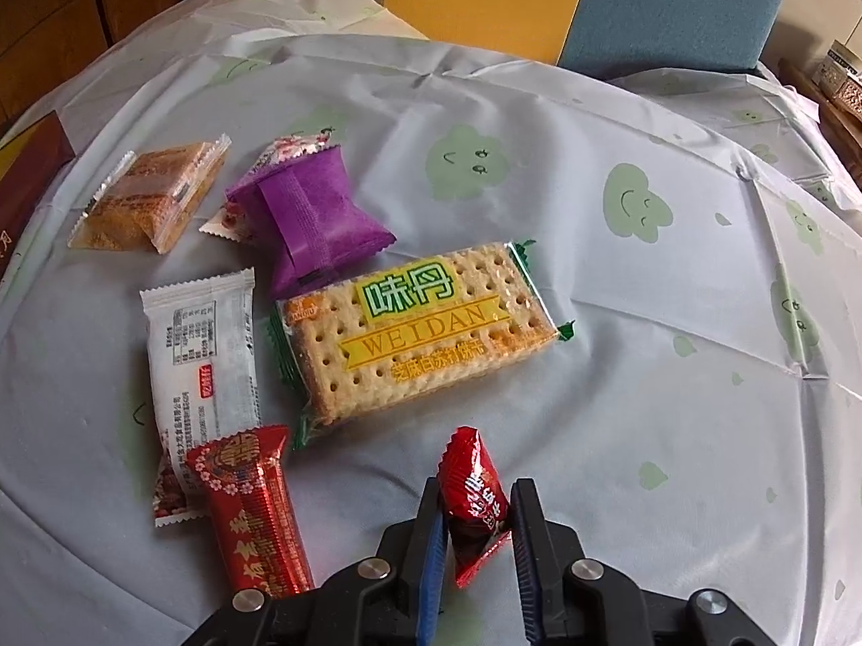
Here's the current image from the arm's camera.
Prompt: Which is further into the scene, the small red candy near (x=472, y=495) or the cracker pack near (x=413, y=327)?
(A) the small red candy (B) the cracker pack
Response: B

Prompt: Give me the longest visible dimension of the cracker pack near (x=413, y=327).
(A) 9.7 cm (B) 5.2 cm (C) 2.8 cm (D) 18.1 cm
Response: A

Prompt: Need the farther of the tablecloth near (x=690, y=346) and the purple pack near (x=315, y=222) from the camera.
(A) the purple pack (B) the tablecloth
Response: B

